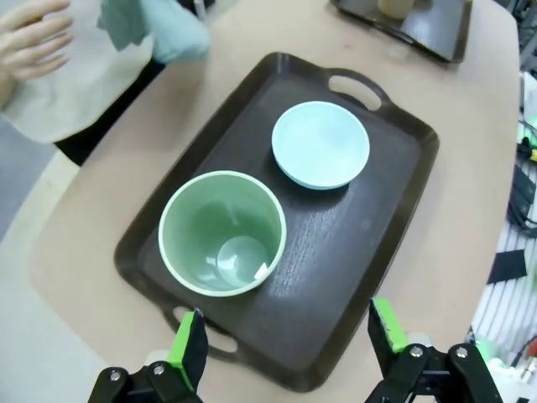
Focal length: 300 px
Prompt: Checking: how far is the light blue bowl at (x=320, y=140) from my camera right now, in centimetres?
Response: 35.1 centimetres

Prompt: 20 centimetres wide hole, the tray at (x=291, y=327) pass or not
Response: No

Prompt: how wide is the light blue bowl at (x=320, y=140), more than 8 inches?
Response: No

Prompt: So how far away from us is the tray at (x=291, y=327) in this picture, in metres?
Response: 0.331 metres

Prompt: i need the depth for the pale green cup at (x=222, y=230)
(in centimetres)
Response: 32.1 centimetres

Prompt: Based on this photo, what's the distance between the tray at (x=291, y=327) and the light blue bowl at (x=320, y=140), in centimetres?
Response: 22.1 centimetres

